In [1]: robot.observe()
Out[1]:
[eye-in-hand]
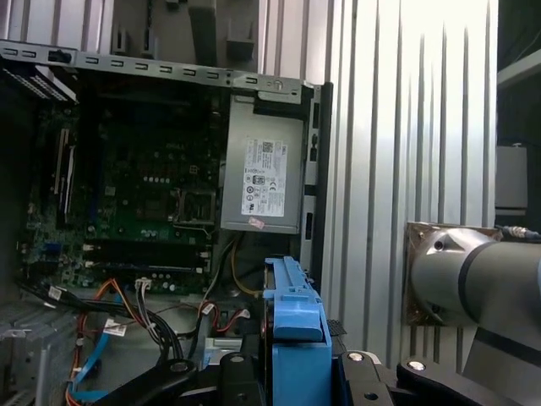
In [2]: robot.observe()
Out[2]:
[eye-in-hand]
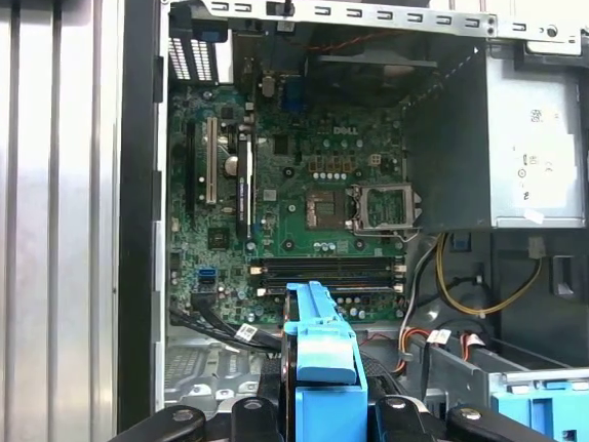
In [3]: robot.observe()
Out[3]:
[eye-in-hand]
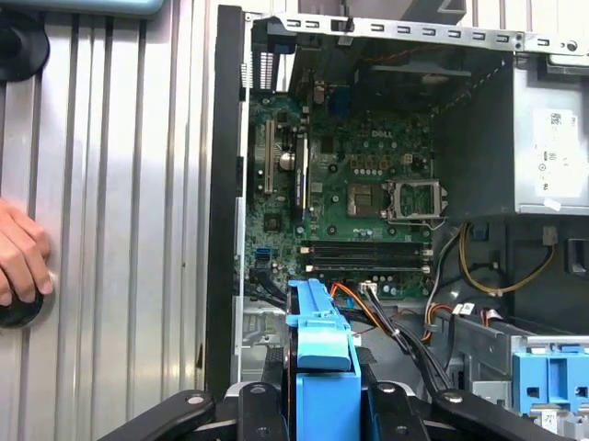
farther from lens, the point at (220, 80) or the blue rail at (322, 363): The point at (220, 80)
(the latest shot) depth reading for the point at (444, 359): 15.3 inches
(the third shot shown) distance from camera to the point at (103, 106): 17.4 inches
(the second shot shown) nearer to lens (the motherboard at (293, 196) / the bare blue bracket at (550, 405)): The bare blue bracket
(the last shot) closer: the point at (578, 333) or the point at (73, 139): The point at (578, 333)
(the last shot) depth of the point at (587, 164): 12.6 inches
